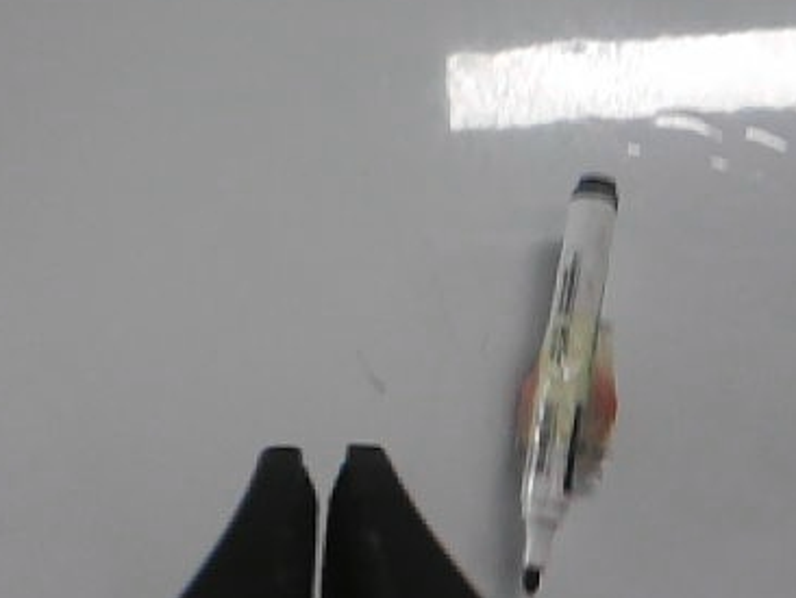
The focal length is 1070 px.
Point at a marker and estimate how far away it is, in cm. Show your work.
Pixel: (555, 438)
Endpoints: (542, 572), (585, 176)
Size in pixels = √((585 − 542)² + (572 − 176)²) = 398 px
True size ≈ 12.7 cm
Depth = focal length × true size ÷ size in pixels = 1070 × 12.7 ÷ 398 = 34.1 cm
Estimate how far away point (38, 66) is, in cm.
42.0
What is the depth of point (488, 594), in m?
0.34
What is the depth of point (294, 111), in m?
0.41
